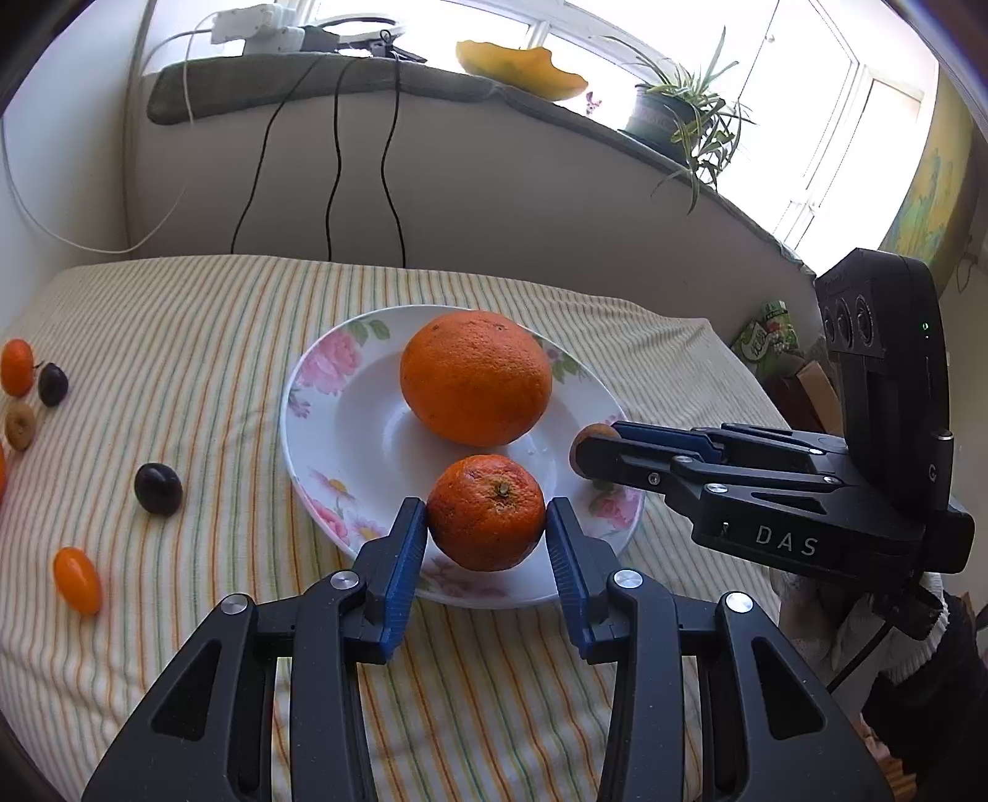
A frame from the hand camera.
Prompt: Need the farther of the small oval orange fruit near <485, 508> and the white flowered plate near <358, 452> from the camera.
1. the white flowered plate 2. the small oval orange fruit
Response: 1

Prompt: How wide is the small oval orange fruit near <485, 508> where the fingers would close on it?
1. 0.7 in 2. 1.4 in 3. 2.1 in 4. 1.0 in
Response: 2

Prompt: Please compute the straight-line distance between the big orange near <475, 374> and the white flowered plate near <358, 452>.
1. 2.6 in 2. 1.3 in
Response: 1

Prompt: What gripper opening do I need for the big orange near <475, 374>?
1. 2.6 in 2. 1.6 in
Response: 1

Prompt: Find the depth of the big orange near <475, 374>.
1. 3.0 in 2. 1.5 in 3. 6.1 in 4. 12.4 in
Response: 3

